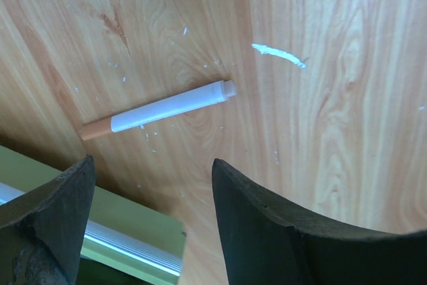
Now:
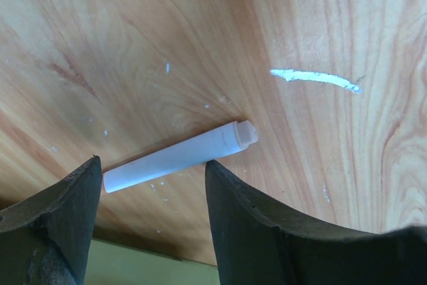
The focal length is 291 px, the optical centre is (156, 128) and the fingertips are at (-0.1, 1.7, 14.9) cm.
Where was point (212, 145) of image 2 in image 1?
[202, 99]
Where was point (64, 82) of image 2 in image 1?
[106, 30]
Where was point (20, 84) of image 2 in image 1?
[71, 26]
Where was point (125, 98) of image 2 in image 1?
[148, 50]
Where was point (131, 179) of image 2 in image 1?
[131, 126]
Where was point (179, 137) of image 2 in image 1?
[179, 89]
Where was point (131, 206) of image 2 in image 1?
[122, 154]
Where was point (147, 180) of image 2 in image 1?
[143, 129]
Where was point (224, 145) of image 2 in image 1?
[211, 100]
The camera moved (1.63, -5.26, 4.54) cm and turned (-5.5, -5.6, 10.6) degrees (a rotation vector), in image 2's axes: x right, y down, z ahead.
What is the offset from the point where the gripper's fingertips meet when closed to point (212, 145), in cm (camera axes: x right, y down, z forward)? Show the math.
Match in image 1: (202, 99)
Lens distortion: small
With the camera's turn undone = (202, 99) rotated by (5.5, 5.6, -10.6) degrees = (224, 59)
Parallax in y = 59 - 145 = -86 px
Pixels from centre = 59 - 128 = -69 px
Depth = (focal length · move down - pixels from centre · move ahead) / parallax = (291 · (-5.26) - (-69) · 4.54) / (-86) = (-1530.66 - (-313.26)) / (-86) = -1217.4 / (-86) = 14.2 cm
Right of the camera = (x - centre x) · depth / focal length = (212 - 156) · 14.2 / 291 = 2.7 cm
Down from the camera = (y - centre y) · depth / focal length = (145 - 128) · 14.2 / 291 = 0.8 cm
Offset = (right, down, depth) - fingertips = (2.7, 0.8, 14.2) - (-0.1, 1.7, 14.9) = (2.8, -0.9, -0.7) cm
Between the fingers? maybe
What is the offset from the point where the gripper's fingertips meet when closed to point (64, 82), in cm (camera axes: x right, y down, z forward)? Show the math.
Match in image 1: (106, 30)
Lens distortion: small
With the camera's turn undone = (106, 30) rotated by (5.5, 5.6, -10.6) degrees = (113, 8)
Parallax in y = 8 - 82 = -74 px
Pixels from centre = 8 - 128 = -120 px
Depth = (focal length · move down - pixels from centre · move ahead) / parallax = (291 · (-5.26) - (-120) · 4.54) / (-74) = (-1530.66 - (-544.8)) / (-74) = -985.86 / (-74) = 13.3 cm
Right of the camera = (x - centre x) · depth / focal length = (64 - 156) · 13.3 / 291 = -4.2 cm
Down from the camera = (y - centre y) · depth / focal length = (82 - 128) · 13.3 / 291 = -2.1 cm
Offset = (right, down, depth) - fingertips = (-4.2, -2.1, 13.3) - (-0.1, 1.7, 14.9) = (-4.1, -3.8, -1.6) cm
Between the fingers? no
